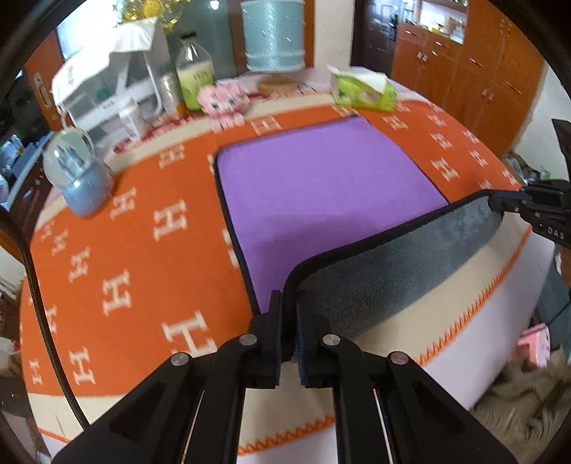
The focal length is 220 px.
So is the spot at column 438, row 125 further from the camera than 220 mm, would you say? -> yes
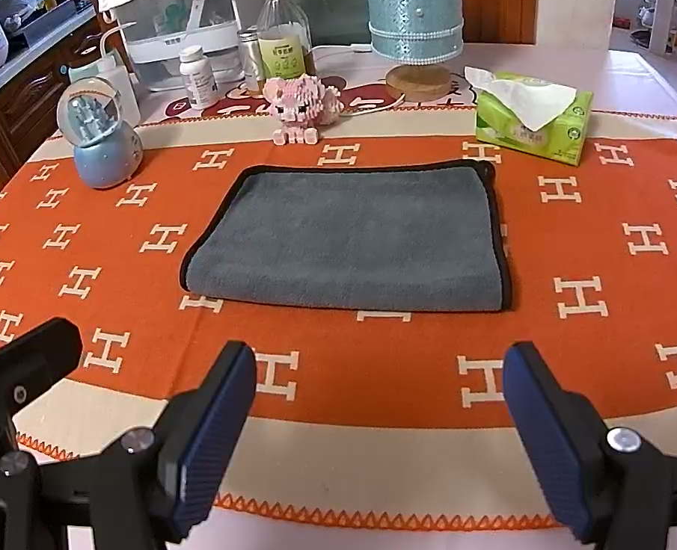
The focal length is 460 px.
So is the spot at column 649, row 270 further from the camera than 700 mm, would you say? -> no
